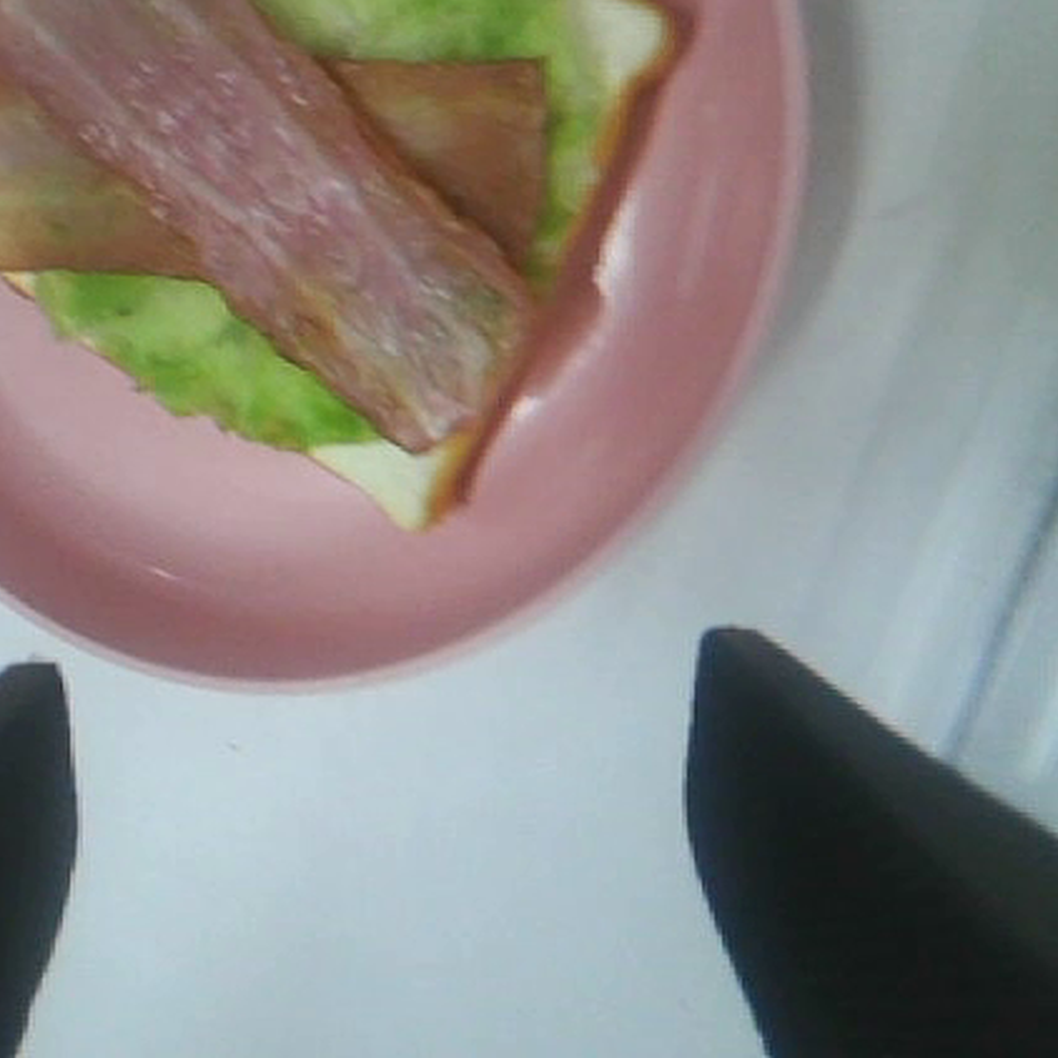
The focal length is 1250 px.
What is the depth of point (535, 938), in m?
0.282
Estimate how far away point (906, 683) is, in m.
0.251
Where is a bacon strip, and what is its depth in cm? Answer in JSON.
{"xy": [101, 3], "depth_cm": 23.9}
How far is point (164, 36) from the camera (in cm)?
23.6
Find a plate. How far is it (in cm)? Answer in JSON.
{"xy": [191, 550], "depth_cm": 28.1}
